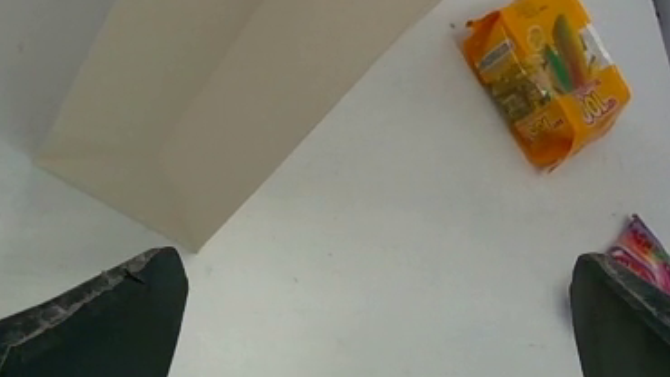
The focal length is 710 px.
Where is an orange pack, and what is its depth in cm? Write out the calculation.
Location: (535, 53)
Opposite edges: (507, 5), (591, 141)
Size in the image = √((591 − 507)² + (141 − 5)²) = 160 px
Actual size ≈ 15.6 cm
Depth = focal length × actual size ÷ size in the image = 710 × 15.6 ÷ 160 = 69.2 cm
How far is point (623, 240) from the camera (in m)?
0.742
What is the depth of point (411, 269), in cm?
58.9
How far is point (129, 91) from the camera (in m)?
0.374
